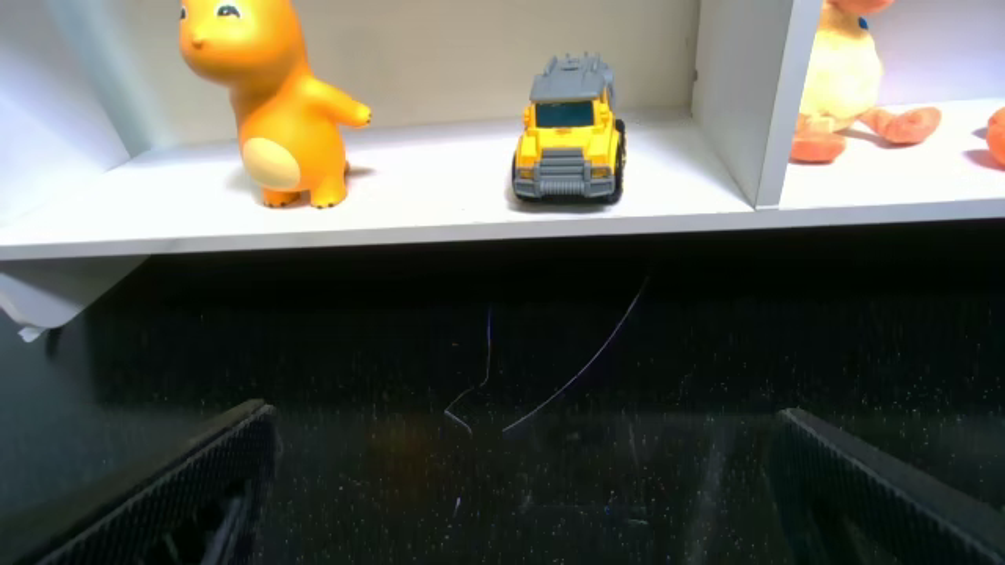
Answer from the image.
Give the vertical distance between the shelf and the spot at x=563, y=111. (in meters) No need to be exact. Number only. 0.05
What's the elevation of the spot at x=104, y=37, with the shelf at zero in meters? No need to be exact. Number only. 0.10
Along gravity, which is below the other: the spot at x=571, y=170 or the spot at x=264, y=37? spot at x=571, y=170
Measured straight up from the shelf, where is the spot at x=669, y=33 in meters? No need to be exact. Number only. 0.06
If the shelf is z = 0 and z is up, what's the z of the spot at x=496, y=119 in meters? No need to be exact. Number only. 0.00
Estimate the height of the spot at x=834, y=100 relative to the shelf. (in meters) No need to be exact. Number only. 0.04
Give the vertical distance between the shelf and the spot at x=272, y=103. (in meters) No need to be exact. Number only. 0.07
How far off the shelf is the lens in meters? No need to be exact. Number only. 0.15
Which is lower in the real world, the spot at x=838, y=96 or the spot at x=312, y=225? spot at x=312, y=225
